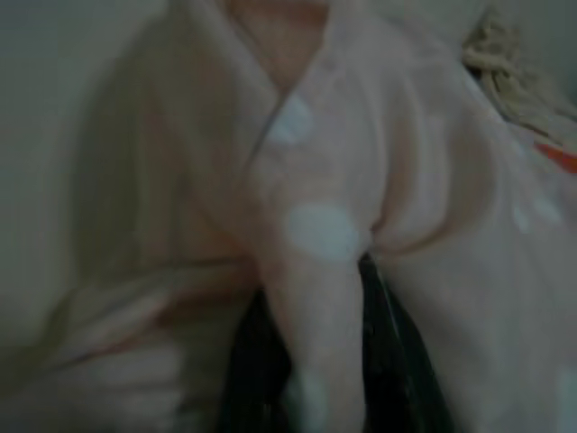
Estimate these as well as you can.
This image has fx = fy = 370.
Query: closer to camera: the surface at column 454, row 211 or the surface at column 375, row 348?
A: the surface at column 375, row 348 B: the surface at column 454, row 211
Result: A
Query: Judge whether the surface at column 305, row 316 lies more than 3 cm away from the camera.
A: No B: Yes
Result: B
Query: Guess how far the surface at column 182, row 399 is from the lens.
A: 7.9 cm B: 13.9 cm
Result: A
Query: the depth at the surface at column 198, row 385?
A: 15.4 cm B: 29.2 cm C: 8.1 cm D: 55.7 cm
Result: C
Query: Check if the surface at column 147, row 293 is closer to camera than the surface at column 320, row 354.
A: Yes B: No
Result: B
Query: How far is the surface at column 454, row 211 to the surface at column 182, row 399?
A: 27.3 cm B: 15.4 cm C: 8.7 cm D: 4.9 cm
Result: C
